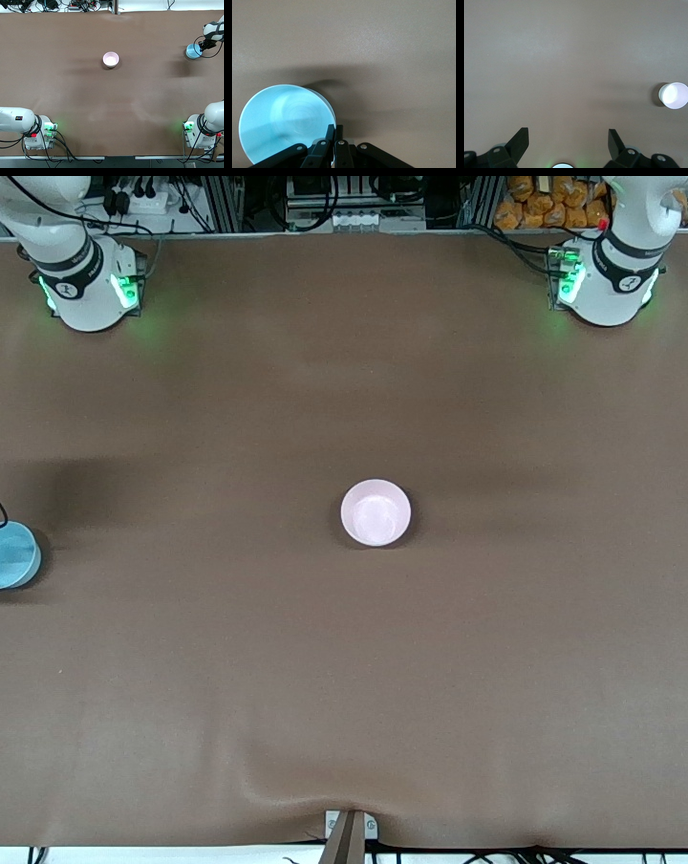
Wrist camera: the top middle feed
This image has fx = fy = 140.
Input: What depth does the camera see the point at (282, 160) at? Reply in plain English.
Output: Its depth is about 9.6 cm.
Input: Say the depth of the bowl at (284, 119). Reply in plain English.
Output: The depth is 19.7 cm.
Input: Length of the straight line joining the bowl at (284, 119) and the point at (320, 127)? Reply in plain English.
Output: Straight line: 5.3 cm.
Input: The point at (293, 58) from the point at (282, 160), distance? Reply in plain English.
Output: ~12.1 cm
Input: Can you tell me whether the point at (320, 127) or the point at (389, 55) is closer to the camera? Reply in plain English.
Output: The point at (389, 55) is closer.
